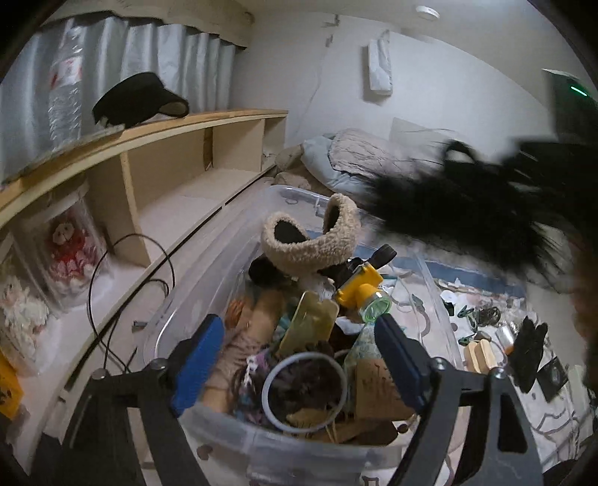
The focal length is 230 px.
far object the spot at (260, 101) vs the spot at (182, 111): The spot at (260, 101).
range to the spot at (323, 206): 402 millimetres.
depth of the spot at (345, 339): 274 millimetres.
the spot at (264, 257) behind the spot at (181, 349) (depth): 253 millimetres.
